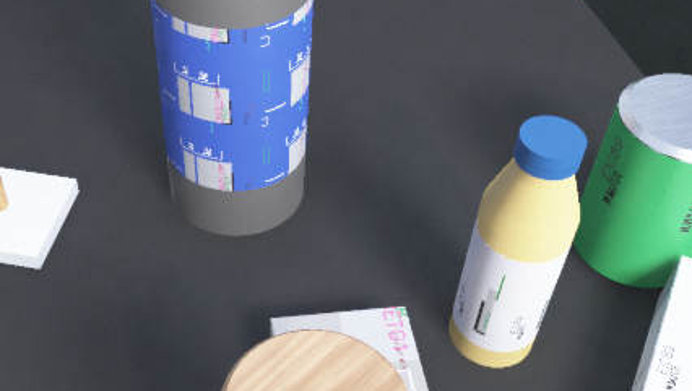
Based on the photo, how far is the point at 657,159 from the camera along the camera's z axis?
47.8cm

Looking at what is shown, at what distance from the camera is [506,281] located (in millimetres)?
448

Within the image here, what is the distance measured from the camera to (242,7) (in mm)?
436

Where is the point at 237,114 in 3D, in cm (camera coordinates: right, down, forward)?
(-6.0, -4.5, 48.4)

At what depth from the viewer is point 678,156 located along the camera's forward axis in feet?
1.547

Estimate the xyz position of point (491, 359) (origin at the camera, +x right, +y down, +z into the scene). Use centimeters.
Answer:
(7.9, 9.0, 49.4)

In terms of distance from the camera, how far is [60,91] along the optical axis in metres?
0.642

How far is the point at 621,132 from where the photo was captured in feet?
1.617

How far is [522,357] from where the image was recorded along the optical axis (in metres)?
0.501

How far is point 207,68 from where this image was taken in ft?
1.518

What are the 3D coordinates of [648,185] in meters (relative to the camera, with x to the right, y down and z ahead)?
(0.161, -0.005, 0.490)

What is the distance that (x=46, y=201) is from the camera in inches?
21.35
